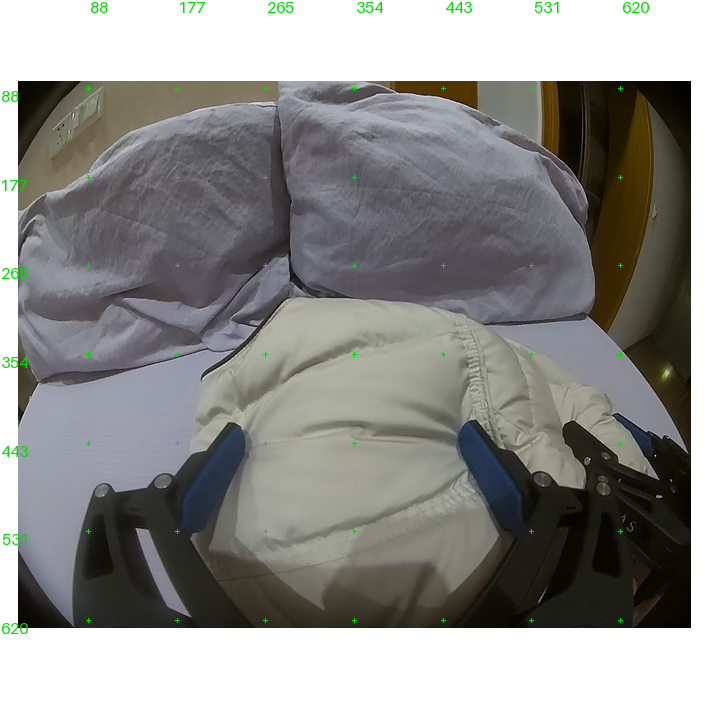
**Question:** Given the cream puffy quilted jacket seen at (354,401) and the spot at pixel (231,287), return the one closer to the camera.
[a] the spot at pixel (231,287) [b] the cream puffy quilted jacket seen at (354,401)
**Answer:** b

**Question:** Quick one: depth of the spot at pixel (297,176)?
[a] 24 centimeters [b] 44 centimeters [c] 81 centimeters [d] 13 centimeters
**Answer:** a

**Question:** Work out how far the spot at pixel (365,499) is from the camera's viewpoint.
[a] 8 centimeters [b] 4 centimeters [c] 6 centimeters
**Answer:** a

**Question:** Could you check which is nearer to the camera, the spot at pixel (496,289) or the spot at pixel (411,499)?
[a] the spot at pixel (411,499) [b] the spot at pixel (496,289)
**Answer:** a

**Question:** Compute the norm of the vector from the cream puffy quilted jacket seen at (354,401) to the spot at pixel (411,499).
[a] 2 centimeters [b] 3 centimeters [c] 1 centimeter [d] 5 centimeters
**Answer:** d

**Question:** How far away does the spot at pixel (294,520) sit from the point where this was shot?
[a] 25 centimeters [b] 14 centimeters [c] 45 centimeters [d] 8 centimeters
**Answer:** d

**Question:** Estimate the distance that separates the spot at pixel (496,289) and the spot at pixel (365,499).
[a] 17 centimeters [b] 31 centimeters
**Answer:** b

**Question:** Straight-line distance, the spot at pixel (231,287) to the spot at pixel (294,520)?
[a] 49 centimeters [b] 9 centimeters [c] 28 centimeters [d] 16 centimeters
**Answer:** c

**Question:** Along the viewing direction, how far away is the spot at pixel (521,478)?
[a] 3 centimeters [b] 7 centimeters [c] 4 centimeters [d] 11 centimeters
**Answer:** b

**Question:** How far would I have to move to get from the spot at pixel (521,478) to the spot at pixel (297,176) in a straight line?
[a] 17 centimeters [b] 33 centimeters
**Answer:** b

